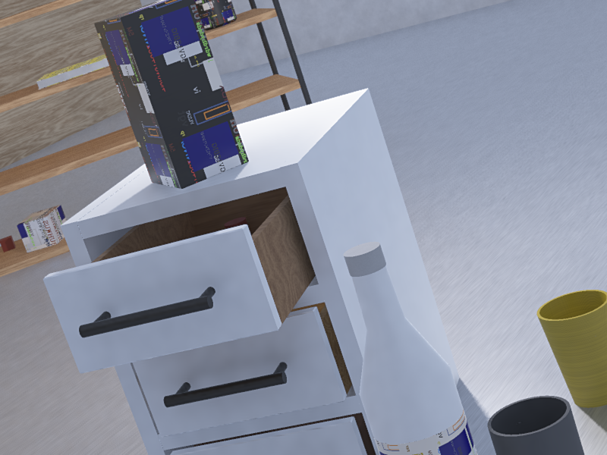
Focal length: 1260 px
The bottle at pixel x=403, y=371 is how far from the camera? about 97.9 cm
Could you work out the distance between the bottle at pixel x=403, y=371 and the cup at pixel x=579, y=343? about 34.4 cm
I'd like to know which is nearer the camera: the surface at x=97, y=271 or the cup at pixel x=579, y=343. the surface at x=97, y=271
depth from camera for the surface at x=343, y=453 about 117.6 cm
What's the as-the-crow-flies distance from the box at pixel x=172, y=92 to the surface at x=219, y=443? about 33.9 cm
Estimate, in the real 3D scene, the distance from the surface at x=323, y=113 to the surface at x=97, y=271. about 35.8 cm
Which is further off, the box at pixel x=172, y=92 or the surface at x=577, y=113? the surface at x=577, y=113
Compute the depth of the surface at x=219, y=443 in camera coordinates. about 121.6 cm
